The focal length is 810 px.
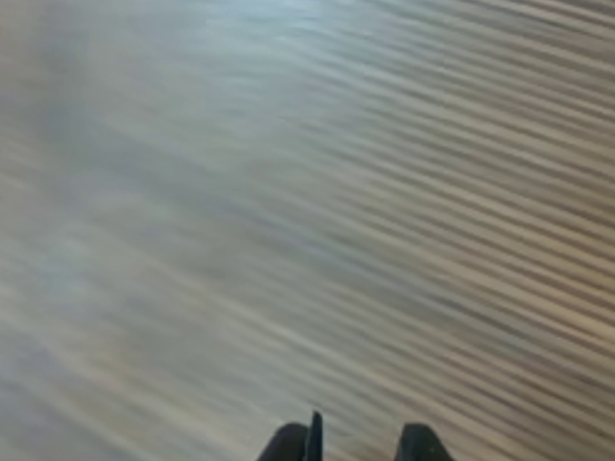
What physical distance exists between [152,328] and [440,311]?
2.23 inches

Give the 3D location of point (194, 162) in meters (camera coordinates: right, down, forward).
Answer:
(-0.019, -0.012, 0.142)

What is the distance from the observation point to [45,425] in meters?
0.171

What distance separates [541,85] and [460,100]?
0.012 meters

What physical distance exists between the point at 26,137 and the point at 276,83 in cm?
5.6

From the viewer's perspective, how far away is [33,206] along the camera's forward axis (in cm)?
16.1

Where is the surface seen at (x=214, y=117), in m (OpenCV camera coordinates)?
(-0.016, -0.019, 0.138)

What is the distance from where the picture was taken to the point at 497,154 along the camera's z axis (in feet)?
0.386

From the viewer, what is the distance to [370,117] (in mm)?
125

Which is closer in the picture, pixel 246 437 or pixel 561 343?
pixel 561 343

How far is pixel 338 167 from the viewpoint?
130 millimetres

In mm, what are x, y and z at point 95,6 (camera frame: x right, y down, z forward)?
(-38, -40, 144)

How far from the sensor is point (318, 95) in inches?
5.06

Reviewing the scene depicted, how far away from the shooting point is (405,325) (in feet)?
0.428

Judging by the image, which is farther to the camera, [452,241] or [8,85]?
[8,85]

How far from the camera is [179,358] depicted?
15.2cm

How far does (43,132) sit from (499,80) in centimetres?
8.8

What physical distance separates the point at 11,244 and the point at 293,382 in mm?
66

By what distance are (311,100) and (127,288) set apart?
53 millimetres

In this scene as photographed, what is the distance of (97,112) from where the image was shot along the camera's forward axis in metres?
0.149
